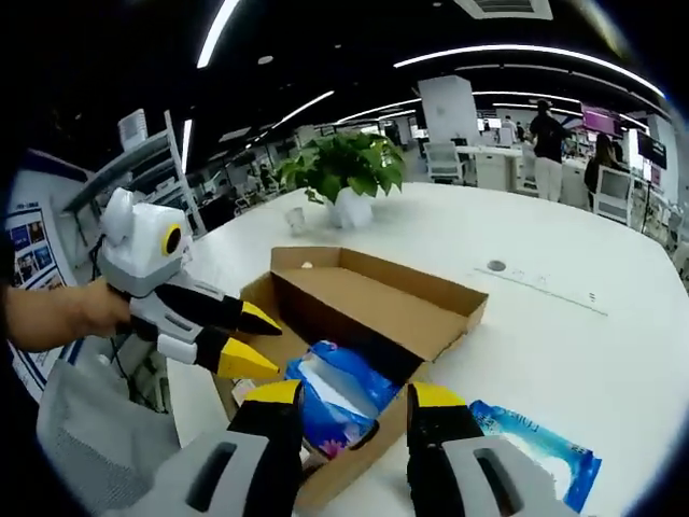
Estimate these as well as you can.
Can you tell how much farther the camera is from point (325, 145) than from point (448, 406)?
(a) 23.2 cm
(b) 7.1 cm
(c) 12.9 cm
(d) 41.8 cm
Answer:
(d)
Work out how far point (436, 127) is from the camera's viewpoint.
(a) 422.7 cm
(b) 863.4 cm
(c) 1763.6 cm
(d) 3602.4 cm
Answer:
(a)
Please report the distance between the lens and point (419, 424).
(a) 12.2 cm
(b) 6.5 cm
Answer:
(b)
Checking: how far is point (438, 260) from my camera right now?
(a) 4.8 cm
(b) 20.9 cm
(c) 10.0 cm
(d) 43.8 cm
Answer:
(d)
